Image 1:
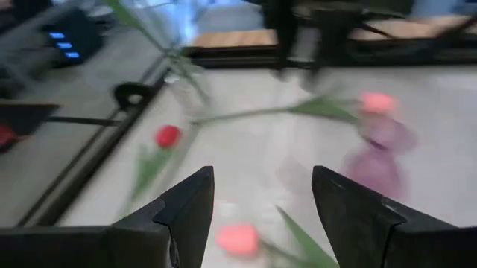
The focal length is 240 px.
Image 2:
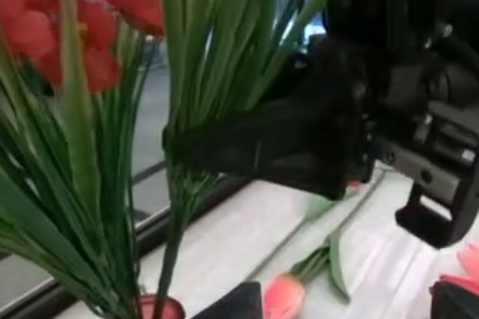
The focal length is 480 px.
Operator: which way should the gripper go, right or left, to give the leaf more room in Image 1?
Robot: left
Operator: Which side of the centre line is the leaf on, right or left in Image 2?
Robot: right
